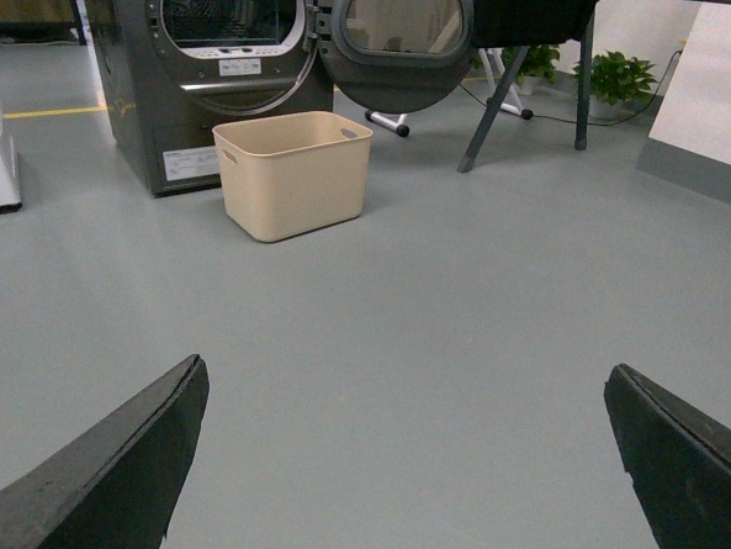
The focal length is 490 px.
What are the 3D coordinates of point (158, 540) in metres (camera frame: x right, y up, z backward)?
(-0.036, -0.046, -0.083)

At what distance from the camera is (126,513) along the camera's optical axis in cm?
7.2

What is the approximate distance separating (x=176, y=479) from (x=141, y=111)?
135.6 cm

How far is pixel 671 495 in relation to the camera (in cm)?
8.2

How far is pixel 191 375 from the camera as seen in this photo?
0.301ft

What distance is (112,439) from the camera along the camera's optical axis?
0.237 ft

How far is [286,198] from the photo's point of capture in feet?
3.968

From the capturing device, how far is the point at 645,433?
8.8cm

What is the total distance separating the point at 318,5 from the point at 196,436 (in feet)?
5.041

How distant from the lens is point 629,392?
0.306 feet

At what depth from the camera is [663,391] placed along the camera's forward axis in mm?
90

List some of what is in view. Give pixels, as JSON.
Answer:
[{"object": "hamper", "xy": [294, 172]}]

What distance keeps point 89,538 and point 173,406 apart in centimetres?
2.4

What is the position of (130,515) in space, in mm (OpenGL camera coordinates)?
(-36, -37, -73)

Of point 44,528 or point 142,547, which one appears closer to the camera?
point 44,528

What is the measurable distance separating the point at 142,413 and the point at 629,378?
89mm

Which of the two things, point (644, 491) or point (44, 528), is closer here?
point (44, 528)
